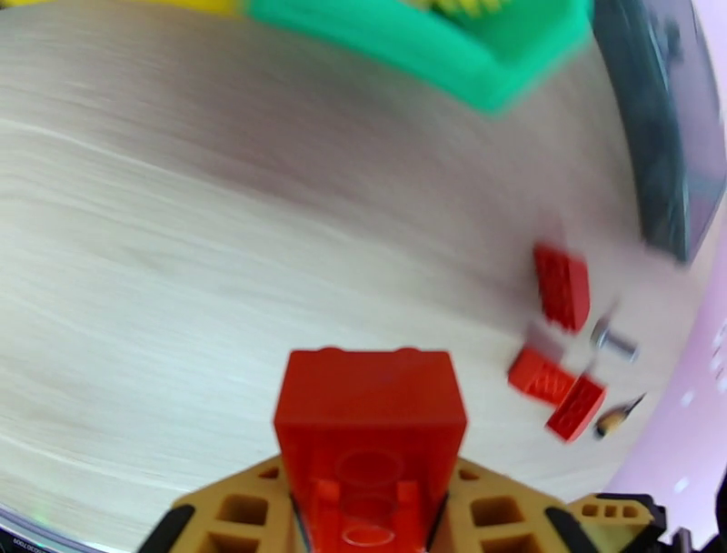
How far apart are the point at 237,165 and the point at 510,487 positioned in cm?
15.3

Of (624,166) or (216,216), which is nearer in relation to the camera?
(216,216)

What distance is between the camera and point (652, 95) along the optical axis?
18.8 cm

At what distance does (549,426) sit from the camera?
1.017 ft

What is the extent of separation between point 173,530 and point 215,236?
130 mm

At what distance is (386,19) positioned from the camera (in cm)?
11.6

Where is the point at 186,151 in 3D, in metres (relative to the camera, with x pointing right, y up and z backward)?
(-0.076, 0.057, -0.142)

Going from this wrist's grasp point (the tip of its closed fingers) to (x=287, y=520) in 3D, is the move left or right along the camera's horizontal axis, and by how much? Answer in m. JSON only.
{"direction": "left", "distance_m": 0.017}

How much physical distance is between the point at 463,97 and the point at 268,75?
0.09 meters

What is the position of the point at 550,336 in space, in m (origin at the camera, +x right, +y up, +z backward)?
(0.143, -0.041, -0.270)

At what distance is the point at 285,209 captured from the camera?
0.17m

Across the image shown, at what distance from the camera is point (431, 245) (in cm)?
20.2

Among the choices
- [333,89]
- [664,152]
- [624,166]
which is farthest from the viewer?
[624,166]

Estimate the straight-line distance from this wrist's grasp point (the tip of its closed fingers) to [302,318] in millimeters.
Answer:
107

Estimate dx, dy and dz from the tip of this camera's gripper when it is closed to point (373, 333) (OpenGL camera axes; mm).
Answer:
(1, 22, -115)

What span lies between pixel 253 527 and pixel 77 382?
0.16 metres

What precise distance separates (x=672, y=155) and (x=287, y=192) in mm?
281

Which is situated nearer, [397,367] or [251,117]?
[397,367]

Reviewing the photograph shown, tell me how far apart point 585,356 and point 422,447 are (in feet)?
1.04

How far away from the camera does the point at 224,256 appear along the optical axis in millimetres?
163

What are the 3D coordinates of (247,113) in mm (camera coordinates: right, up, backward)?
(-51, 74, -147)

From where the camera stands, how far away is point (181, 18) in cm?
11.9

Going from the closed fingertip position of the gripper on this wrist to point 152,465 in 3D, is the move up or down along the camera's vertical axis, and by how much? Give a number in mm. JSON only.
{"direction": "down", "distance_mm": 58}

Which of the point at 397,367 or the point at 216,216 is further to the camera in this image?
the point at 216,216

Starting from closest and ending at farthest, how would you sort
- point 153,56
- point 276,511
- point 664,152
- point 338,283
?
point 276,511, point 153,56, point 338,283, point 664,152

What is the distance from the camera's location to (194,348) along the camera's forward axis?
170 mm

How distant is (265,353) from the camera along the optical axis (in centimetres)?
18.5
